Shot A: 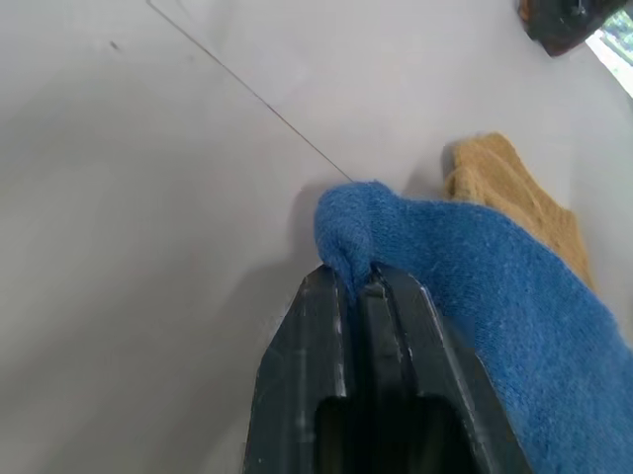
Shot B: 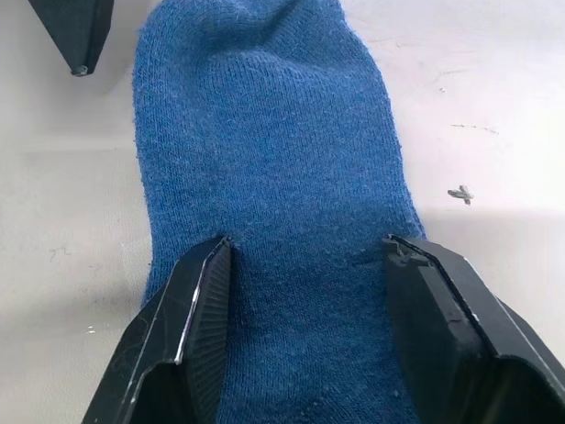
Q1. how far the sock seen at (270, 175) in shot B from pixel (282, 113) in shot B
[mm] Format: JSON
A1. {"estimate_mm": 21}

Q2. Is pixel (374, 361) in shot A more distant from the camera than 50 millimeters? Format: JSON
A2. {"estimate": true}

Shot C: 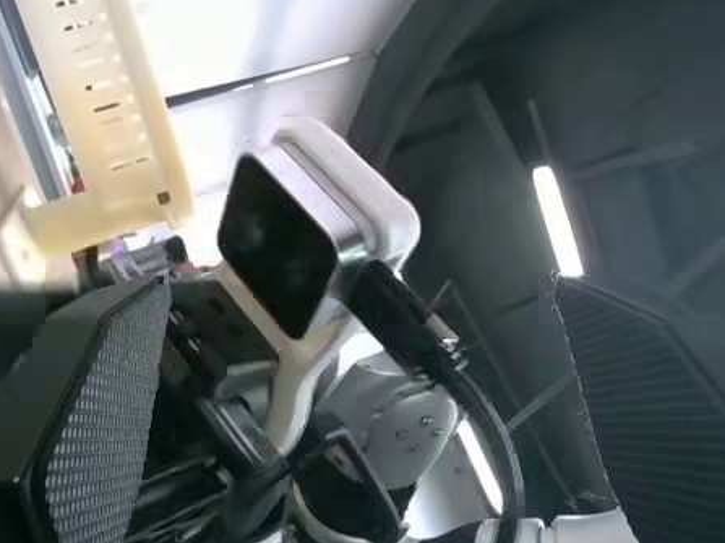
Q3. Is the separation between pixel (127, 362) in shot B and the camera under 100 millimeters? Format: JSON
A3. {"estimate": true}

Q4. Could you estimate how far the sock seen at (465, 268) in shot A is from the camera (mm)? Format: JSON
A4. {"estimate_mm": 102}

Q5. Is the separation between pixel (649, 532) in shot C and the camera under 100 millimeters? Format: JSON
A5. {"estimate": true}

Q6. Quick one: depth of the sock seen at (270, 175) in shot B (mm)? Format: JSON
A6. {"estimate_mm": 104}

